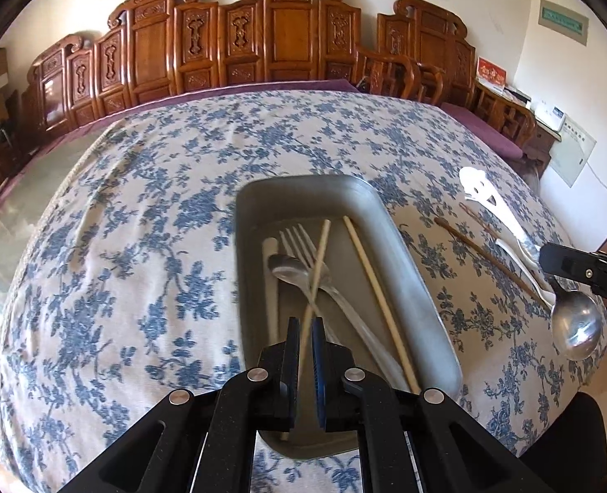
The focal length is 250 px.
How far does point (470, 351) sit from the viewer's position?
175 millimetres

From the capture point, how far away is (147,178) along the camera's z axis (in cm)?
30.9

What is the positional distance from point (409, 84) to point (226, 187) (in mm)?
757

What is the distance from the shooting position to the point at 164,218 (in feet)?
0.845

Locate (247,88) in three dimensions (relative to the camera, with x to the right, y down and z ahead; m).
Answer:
(-0.250, -0.709, 0.960)

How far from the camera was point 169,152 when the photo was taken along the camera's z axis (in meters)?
0.356

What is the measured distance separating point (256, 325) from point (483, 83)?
191.3 centimetres

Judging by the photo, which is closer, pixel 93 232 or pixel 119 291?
pixel 119 291

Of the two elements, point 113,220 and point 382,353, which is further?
point 113,220

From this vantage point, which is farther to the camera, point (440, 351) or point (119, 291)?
point (119, 291)

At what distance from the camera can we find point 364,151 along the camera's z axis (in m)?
0.370

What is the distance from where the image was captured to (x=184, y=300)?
0.646ft

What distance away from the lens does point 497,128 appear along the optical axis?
1.009m

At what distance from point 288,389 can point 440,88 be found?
0.990 m

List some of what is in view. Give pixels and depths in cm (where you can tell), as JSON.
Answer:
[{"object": "fork", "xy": [296, 246], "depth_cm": 22.8}, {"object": "metal tray", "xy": [410, 270], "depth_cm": 16.9}, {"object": "metal spoon", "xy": [575, 328]}, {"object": "tablecloth", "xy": [142, 229], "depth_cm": 24.5}, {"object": "brown chopsticks", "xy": [484, 254], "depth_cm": 24.7}]

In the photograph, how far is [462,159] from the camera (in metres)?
0.409

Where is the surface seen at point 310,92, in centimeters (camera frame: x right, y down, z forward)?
(1.7, -40.4, 57.7)

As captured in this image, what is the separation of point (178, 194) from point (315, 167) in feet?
0.598
